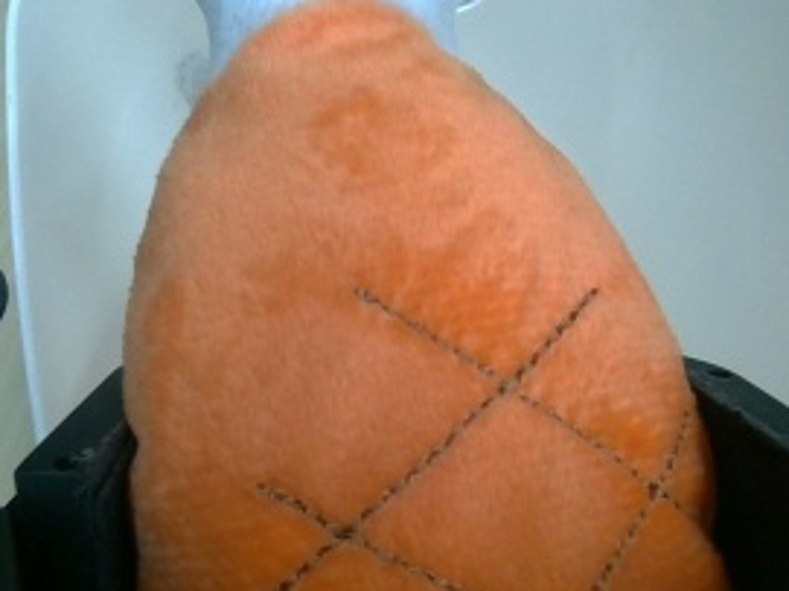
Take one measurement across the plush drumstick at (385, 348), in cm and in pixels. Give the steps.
Actual size ~ 6.5 cm
Endpoints: (126, 351), (676, 346)
Size in pixels = sqrt((676 - 126)**2 + (351 - 346)**2) = 550 px
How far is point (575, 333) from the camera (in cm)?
6.8
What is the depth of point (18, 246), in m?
0.12
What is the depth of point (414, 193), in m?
0.07
